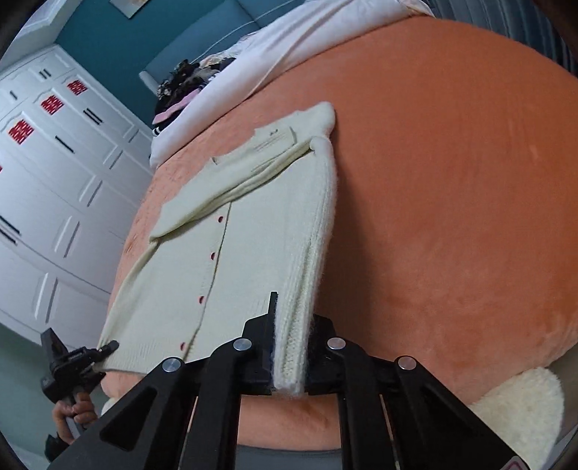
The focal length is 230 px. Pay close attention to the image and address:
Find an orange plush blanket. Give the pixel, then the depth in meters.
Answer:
(453, 179), 0.215 meters

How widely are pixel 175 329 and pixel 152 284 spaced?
0.539 ft

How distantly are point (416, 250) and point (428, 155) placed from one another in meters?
0.143

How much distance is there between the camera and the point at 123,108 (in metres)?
1.555

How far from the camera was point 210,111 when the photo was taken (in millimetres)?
870

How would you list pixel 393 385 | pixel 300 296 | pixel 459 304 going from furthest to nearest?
pixel 459 304 > pixel 300 296 > pixel 393 385

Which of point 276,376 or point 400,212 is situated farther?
point 400,212

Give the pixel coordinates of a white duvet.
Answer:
[287, 42]

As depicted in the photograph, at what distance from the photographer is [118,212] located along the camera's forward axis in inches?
52.04

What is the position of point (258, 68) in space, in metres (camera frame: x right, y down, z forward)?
(-0.129, -0.712, 0.783)

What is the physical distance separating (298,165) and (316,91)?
1.129 ft

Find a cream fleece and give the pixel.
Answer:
(520, 409)

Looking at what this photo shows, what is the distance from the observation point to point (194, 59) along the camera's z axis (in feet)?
4.221

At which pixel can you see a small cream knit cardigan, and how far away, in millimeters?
(250, 250), 299 millimeters

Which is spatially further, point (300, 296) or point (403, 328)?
point (403, 328)

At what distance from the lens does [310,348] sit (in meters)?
0.083

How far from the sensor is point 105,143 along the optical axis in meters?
1.322

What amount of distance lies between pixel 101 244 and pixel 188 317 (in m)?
1.359

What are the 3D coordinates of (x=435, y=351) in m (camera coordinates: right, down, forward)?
(0.127, 0.099, 0.149)

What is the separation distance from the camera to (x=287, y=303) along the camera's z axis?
10.6 centimetres

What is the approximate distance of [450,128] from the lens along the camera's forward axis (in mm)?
250
